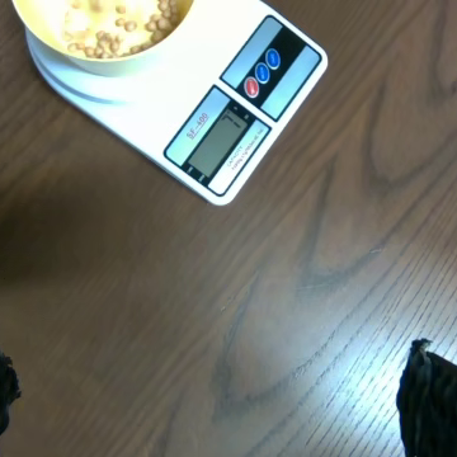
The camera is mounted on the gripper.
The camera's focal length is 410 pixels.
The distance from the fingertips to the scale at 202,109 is twenty-five centimetres.
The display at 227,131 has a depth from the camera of thirty-one centimetres.
